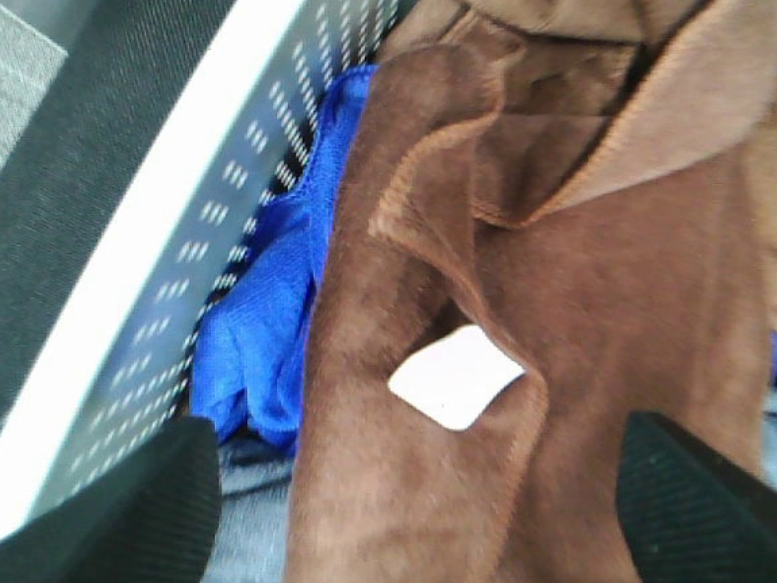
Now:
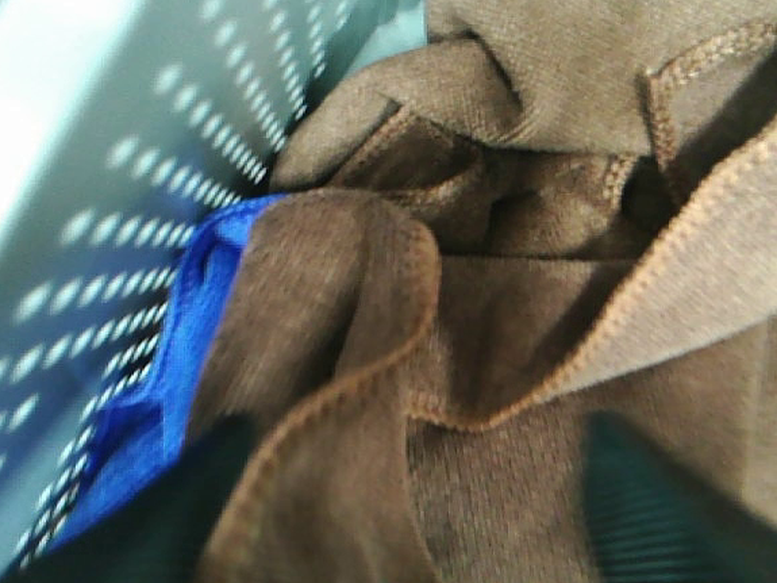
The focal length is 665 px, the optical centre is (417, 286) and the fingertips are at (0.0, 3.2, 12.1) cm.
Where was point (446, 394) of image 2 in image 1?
[499, 204]
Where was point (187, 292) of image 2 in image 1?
[327, 123]
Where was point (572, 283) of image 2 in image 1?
[587, 129]
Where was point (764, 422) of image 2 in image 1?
[726, 240]
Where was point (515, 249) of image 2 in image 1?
[548, 112]
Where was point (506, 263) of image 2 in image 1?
[541, 117]
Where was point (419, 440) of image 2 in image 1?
[479, 235]
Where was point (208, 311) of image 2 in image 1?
[344, 132]
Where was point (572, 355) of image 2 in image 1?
[586, 164]
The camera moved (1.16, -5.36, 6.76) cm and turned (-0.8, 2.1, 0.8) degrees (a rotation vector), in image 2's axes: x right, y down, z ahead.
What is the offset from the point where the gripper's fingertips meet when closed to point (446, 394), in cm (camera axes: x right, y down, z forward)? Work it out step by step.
Same point in image 1: (499, 204)
Lens distortion: small
Without the rotation = (499, 204) rotated by (0.8, -2.1, -0.8) degrees = (473, 194)
Shift in y = 194 - 394 = -200 px
Pixels from centre = 194 - 286 = -92 px
Depth = (focal length × move down - pixels from centre × move ahead) / shift = (665 × (-5.36) - (-92) × 6.76) / (-200) = (-3564.4 - (-621.92)) / (-200) = -2942.48 / (-200) = 14.7 cm
Right of the camera = (x - centre x) × depth / focal length = (446 - 417) × 14.7 / 665 = 0.6 cm
Down from the camera = (y - centre y) × depth / focal length = (394 - 286) × 14.7 / 665 = 2.4 cm
From the fingertips = (right, down, depth) - fingertips = (0.6, 2.4, 14.7) - (0.0, 3.2, 12.1) = (0.6, -0.8, 2.6) cm
If I closed now, would that point be between the fingertips? no
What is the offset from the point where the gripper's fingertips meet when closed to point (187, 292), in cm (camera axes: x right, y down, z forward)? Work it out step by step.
Same point in image 1: (327, 123)
Lens distortion: small
Without the rotation = (327, 123) rotated by (0.8, -2.1, -0.8) degrees = (299, 114)
Shift in y = 114 - 292 = -178 px
Pixels from centre = 114 - 286 = -172 px
Depth = (focal length × move down - pixels from centre × move ahead) / shift = (665 × (-5.36) - (-172) × 6.76) / (-178) = (-3564.4 - (-1162.72)) / (-178) = -2401.68 / (-178) = 13.5 cm
Right of the camera = (x - centre x) × depth / focal length = (187 - 417) × 13.5 / 665 = -4.7 cm
Down from the camera = (y - centre y) × depth / focal length = (292 - 286) × 13.5 / 665 = 0.1 cm
From the fingertips = (right, down, depth) - fingertips = (-4.7, 0.1, 13.5) - (0.0, 3.2, 12.1) = (-4.7, -3.1, 1.4) cm
If I closed now, would that point be between the fingertips? no
